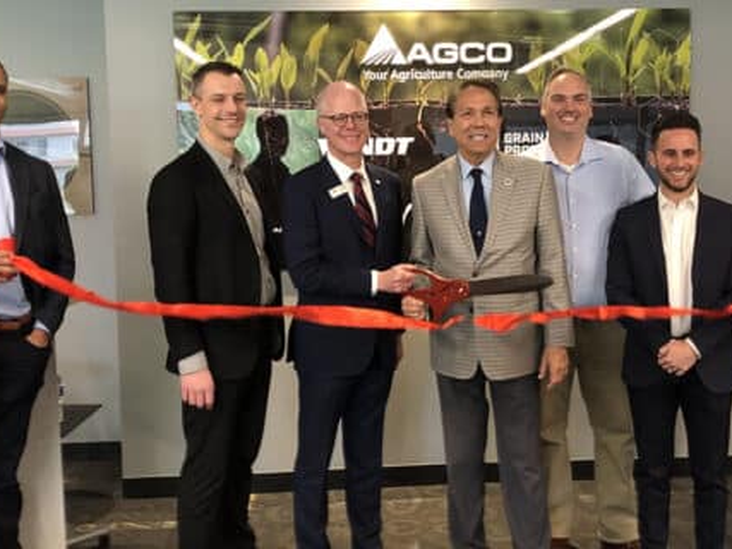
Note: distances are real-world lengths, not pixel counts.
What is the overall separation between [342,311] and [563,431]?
3.86ft

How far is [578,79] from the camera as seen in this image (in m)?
3.10

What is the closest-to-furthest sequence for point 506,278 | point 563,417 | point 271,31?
point 506,278 → point 563,417 → point 271,31

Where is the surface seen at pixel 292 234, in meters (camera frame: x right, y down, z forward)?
(-0.24, -0.13, 2.70)

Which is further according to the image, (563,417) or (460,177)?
(563,417)

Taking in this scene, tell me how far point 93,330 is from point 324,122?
107 inches

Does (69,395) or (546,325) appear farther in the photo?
(69,395)

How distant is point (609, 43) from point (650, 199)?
1676 millimetres

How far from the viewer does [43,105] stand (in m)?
4.62

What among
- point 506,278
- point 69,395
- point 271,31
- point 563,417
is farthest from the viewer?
point 69,395

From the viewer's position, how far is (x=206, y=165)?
275cm

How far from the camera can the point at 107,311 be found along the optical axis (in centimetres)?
485

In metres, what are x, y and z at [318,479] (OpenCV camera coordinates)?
(-0.16, 0.70, 2.79)

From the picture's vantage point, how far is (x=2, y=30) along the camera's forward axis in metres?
4.66

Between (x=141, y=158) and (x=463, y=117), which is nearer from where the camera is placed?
(x=463, y=117)

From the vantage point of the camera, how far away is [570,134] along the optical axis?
312 cm

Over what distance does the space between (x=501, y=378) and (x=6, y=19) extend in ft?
11.9

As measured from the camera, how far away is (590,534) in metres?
3.50

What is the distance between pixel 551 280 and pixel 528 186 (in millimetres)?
407

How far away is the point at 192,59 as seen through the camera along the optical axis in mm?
4025

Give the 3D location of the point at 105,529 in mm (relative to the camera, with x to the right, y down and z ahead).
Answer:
(-1130, 1107, 3599)

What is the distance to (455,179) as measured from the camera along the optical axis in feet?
8.97

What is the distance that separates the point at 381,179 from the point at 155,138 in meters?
1.70
